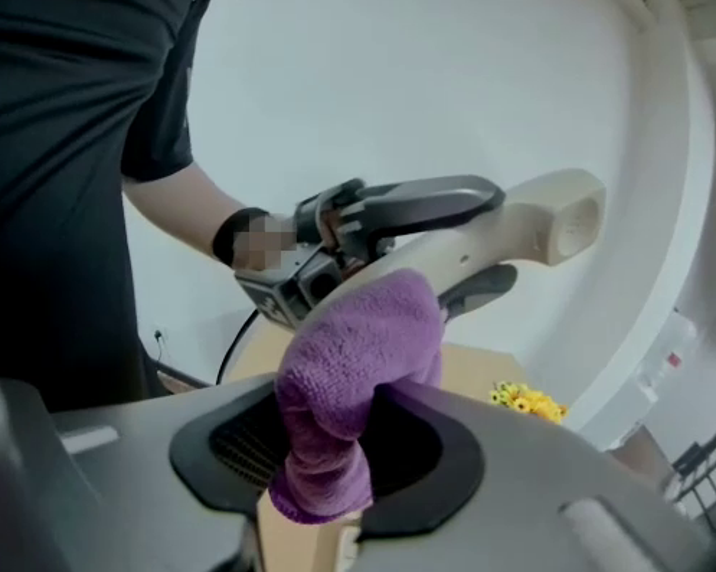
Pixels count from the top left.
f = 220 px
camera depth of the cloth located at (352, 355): 85 mm
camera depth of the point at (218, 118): 459 mm
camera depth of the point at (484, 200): 96 mm
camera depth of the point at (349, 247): 156 mm
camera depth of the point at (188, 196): 198 mm
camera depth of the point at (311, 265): 135 mm
